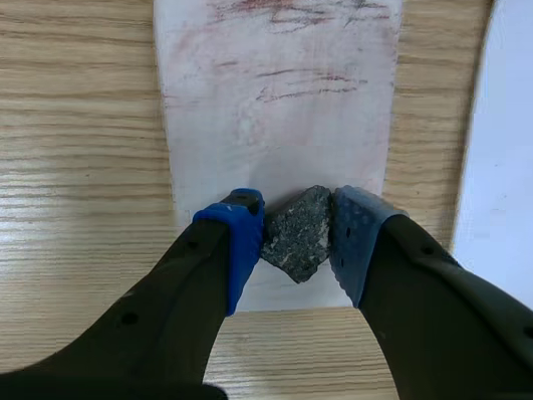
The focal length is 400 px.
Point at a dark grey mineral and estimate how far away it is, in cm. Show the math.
Position in the image: (296, 228)
Edge pixels: (264, 232), (328, 235)
Apparent span = sqrt((328 - 264)**2 + (235 - 232)**2) = 64 px
Actual span ~ 2.1 cm
Depth = focal length * actual span / apparent span = 400 * 2.1 / 64 = 13.1 cm
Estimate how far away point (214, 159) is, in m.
0.109
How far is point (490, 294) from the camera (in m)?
0.076
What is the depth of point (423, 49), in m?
0.112
